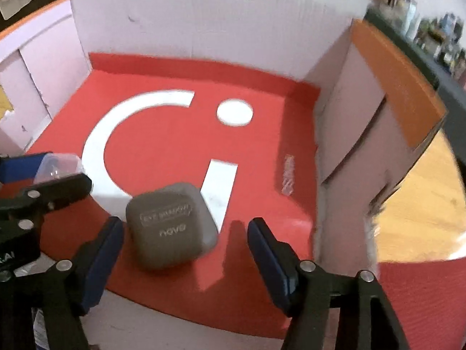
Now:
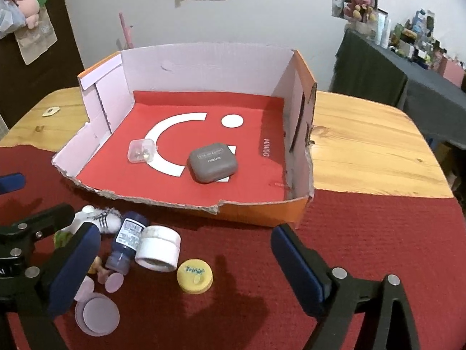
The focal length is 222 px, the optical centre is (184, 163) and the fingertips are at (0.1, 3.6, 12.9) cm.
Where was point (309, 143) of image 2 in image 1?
[377, 213]
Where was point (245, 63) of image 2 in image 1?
[265, 22]
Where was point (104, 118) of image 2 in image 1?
[38, 99]
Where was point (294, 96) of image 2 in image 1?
[344, 88]
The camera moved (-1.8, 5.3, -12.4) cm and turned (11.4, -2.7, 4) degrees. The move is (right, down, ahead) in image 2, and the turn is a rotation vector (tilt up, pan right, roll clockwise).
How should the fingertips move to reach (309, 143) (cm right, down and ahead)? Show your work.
In image 1: (377, 213)
Lens distortion: too large to triangulate
Depth by eye ≈ 19.3 cm
Right of the camera ≈ 12.3 cm
Down from the camera ≈ -2.0 cm
Offset = (right, down, depth) - fingertips = (12.3, -2.0, 19.3) - (0.1, 3.6, 12.9) = (12.2, -5.6, 6.4) cm
Between the fingers? no
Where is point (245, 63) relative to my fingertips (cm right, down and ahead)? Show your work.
In image 1: (265, 22)
Lens distortion: too large to triangulate
Depth by eye ≈ 29.0 cm
Right of the camera ≈ 8.9 cm
Down from the camera ≈ -14.5 cm
Offset = (right, down, depth) - fingertips = (8.9, -14.5, 29.0) - (0.1, 3.6, 12.9) = (8.8, -18.1, 16.1) cm
Between the fingers? no
